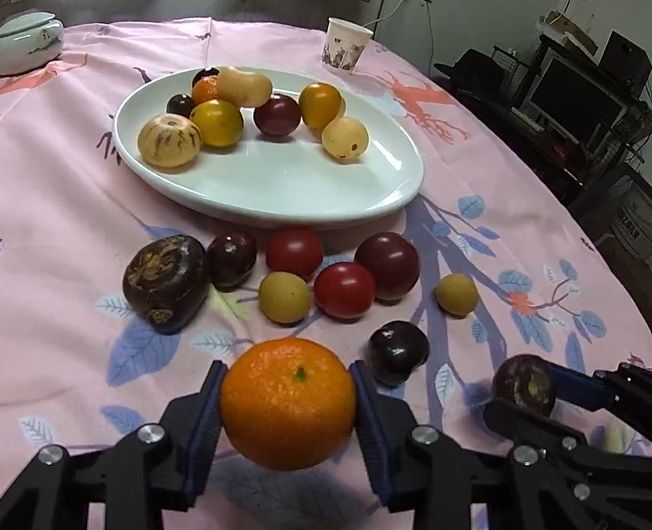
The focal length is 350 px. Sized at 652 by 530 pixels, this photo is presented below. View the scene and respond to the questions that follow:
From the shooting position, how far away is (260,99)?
0.810 ft

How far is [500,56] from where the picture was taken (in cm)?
119.5

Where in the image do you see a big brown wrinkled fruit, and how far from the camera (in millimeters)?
(167, 282), 145 millimeters

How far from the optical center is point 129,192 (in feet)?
0.67

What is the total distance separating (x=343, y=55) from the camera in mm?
466

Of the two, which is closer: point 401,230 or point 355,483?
point 355,483

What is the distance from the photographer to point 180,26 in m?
0.51

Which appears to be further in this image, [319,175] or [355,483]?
[319,175]

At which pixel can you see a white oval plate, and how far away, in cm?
[287, 186], 24.9 cm

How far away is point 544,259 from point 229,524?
1.108 ft

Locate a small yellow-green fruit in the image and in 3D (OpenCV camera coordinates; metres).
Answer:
(283,298), at (-0.020, 0.016, 0.168)

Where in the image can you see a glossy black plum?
(398, 353)

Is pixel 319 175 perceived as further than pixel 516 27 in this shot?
No

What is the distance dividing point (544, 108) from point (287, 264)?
1.61 metres

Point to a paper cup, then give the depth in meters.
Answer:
[344,46], 0.454 meters

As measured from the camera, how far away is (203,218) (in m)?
0.21

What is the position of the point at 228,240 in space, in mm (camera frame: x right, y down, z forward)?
(-50, -13, 175)

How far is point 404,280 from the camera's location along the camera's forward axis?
0.20 m

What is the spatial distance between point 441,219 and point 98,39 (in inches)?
24.24

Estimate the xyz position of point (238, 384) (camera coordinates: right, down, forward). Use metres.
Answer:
(-0.025, 0.035, 0.096)

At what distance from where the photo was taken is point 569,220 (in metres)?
0.39

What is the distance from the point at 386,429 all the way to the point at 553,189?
109.5 centimetres

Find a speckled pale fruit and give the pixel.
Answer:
[168, 140]
